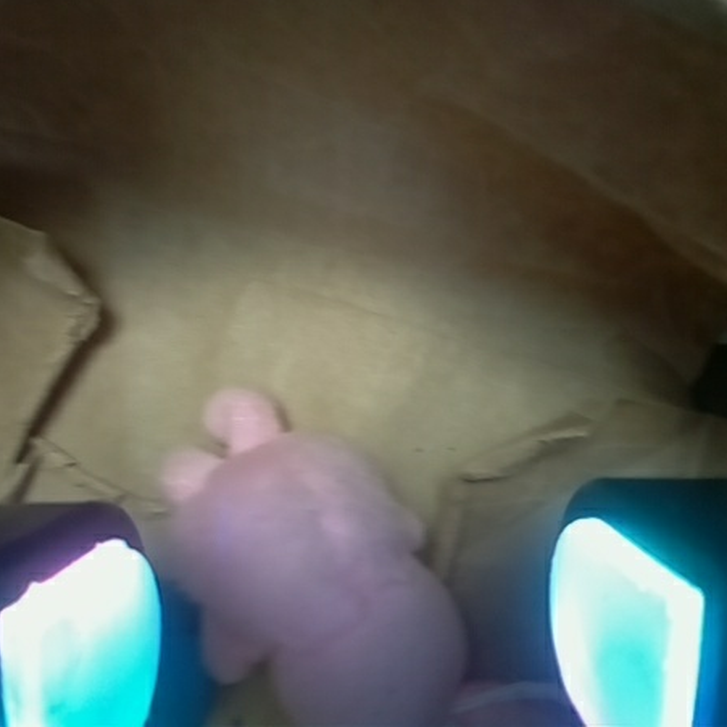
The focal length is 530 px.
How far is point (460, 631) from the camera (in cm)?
10.2
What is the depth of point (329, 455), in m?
0.10
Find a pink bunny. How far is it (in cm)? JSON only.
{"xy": [303, 573], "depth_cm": 9.0}
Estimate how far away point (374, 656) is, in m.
0.09
